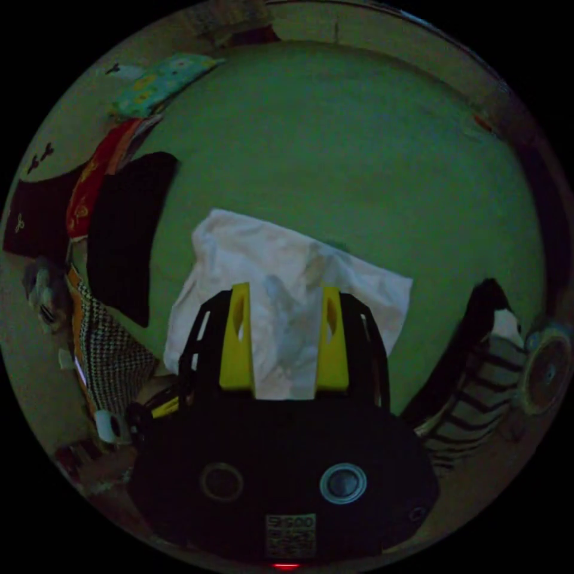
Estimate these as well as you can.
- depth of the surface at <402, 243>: 26.6 centimeters
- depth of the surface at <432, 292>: 25.9 centimeters
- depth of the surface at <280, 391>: 31.3 centimeters
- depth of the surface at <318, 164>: 28.5 centimeters
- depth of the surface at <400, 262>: 27.0 centimeters
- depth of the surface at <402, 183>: 25.5 centimeters
